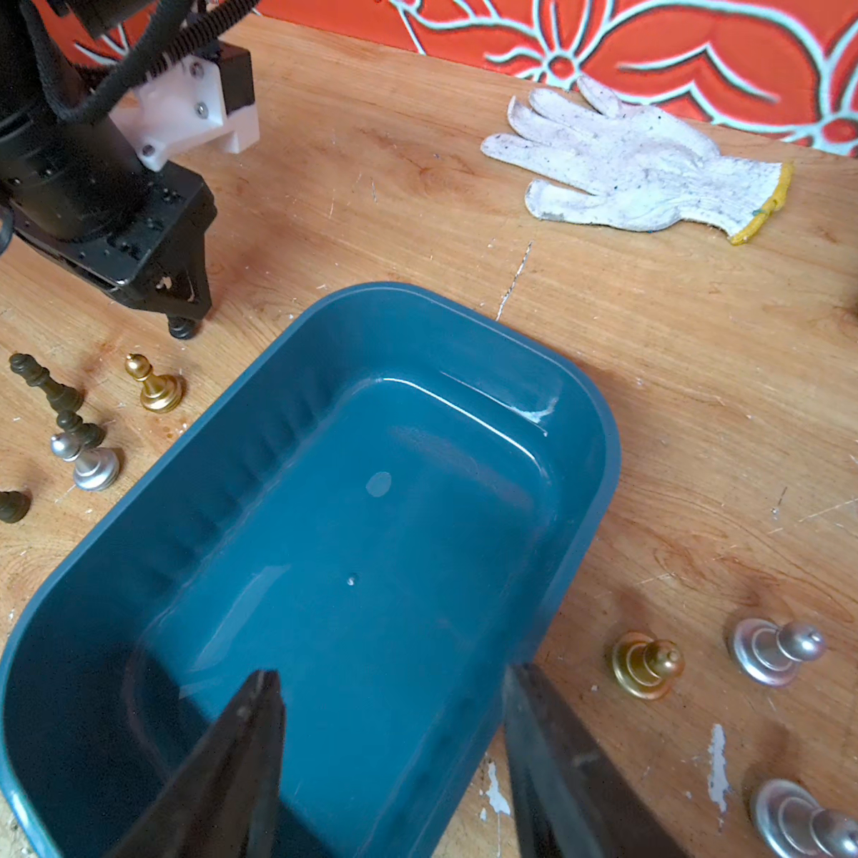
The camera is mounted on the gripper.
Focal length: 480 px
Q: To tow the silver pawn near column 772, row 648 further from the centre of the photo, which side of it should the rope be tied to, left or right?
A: right
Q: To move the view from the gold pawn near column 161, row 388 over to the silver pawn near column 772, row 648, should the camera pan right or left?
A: right
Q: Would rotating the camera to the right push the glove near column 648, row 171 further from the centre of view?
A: no
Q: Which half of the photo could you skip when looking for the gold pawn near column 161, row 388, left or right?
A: right
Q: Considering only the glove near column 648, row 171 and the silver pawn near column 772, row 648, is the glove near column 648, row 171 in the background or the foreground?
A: the background
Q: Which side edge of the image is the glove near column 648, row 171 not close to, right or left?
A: left
